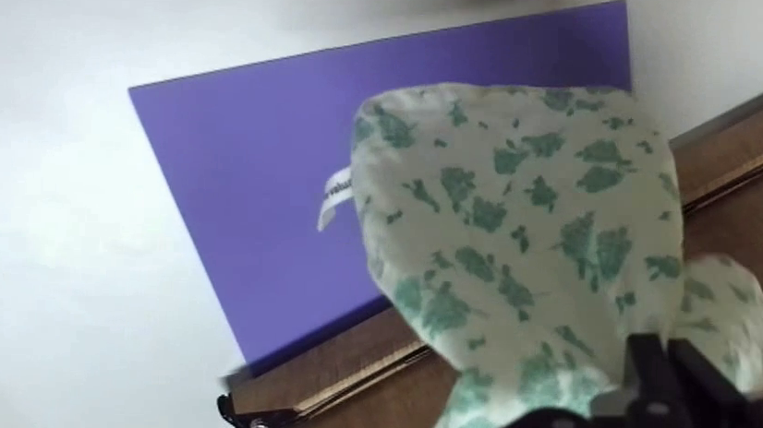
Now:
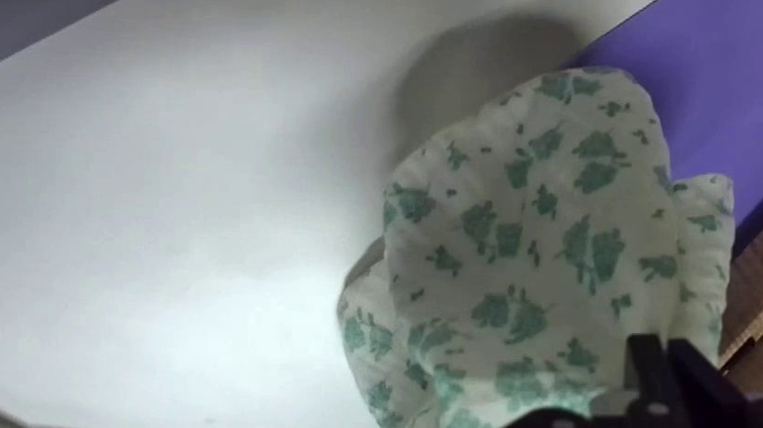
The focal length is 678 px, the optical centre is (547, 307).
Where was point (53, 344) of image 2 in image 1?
out of view
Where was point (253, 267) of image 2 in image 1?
out of view
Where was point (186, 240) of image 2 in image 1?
out of view
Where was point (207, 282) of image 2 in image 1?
out of view
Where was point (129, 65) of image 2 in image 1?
out of view
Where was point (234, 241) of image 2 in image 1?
out of view
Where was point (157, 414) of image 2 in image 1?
out of view
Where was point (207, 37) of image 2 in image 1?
out of view
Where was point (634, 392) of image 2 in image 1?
on the gripper
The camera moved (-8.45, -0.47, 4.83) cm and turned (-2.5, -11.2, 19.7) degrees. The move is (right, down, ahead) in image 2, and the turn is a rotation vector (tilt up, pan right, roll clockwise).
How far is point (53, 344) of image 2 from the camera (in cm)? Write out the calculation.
Match in image 1: out of view, so can't triangulate
Estimated depth ≈ 27.9 cm
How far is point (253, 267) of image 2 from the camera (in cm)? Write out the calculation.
Match in image 1: out of view, so can't triangulate
Estimated depth ≈ 29.4 cm
